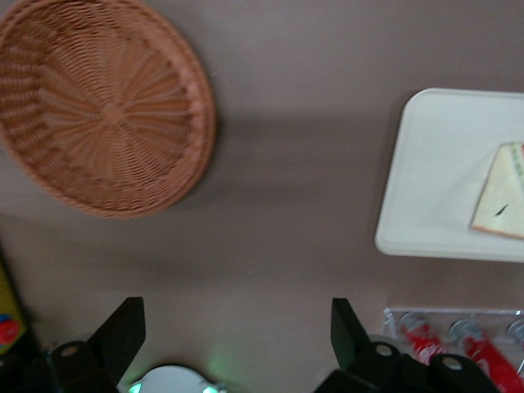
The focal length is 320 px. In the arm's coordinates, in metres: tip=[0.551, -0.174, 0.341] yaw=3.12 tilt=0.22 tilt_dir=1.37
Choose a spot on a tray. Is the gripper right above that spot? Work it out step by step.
Tray: at (434, 181)
Where the gripper would land: (263, 151)
Gap right in the picture ~ 0.264 m
Gap up in the picture ~ -0.046 m
Picture right, in the arm's axes = (cos(yaw), sin(yaw)) = (cos(3.12), sin(3.12)) = (-1.000, 0.022)
Picture up, in the arm's axes = (-sin(yaw), cos(yaw)) = (-0.022, -1.000)
Move = gap right * picture right + gap up * picture up = 0.264 * (-1.000, 0.022) + (-0.046) * (-0.022, -1.000) = (-0.263, 0.052) m
New position = tip + move = (0.551, -0.174) + (-0.263, 0.052) = (0.288, -0.122) m
Distance to move = sqrt((-0.263)**2 + 0.052**2) = 0.268 m
Lined up (within 0.02 m)? 0.268 >= 0.02, so no
